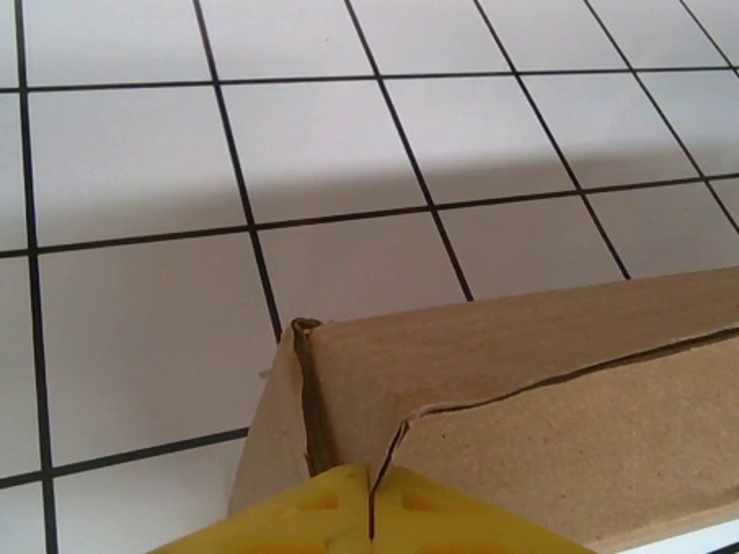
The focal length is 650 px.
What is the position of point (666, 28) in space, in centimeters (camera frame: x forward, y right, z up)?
(50.7, 23.4, 19.6)

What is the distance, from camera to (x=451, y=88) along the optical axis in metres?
0.407

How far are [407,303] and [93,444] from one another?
0.500 ft

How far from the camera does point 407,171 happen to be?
36.2cm

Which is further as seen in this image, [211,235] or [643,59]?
[643,59]

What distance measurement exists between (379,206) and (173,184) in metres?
0.106

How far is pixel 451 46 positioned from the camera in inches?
16.90

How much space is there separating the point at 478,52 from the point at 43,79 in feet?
0.882

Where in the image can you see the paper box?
[604, 411]

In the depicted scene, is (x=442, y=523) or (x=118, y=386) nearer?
(x=442, y=523)

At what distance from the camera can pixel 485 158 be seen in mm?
383

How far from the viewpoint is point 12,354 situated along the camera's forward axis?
259 millimetres

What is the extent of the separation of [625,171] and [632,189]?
0.014m

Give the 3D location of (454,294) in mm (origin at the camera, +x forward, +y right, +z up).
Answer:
(328, 43, -9)

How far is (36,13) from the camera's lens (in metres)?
0.354

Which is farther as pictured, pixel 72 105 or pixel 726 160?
pixel 726 160

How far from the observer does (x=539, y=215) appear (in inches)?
14.56

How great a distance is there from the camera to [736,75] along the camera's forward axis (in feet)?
1.632
